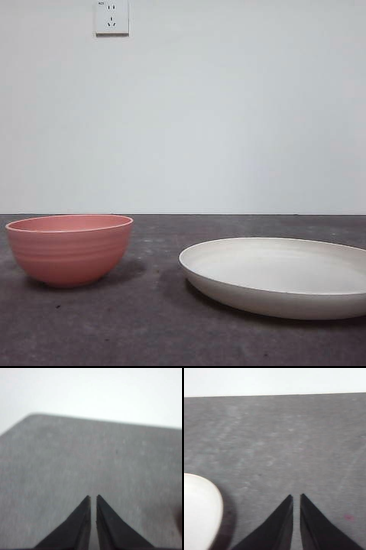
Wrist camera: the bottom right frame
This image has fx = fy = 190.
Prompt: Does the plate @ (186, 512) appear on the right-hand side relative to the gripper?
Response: no

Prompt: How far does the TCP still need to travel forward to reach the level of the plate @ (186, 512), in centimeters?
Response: roughly 11.1 cm

